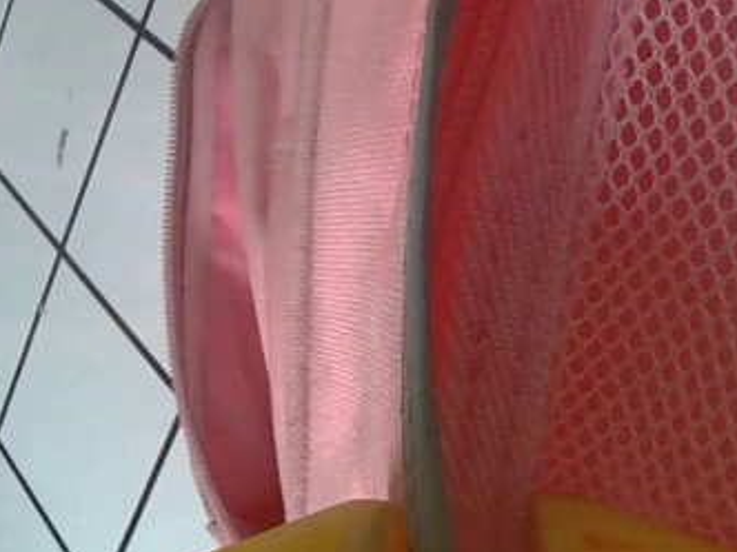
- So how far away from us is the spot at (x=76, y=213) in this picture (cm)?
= 36.7
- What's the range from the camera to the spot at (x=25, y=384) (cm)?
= 39.6
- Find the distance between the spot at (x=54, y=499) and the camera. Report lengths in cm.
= 38.0
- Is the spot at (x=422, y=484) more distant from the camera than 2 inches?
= yes
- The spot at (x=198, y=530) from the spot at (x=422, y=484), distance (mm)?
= 253
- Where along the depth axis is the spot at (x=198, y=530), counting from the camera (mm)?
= 318
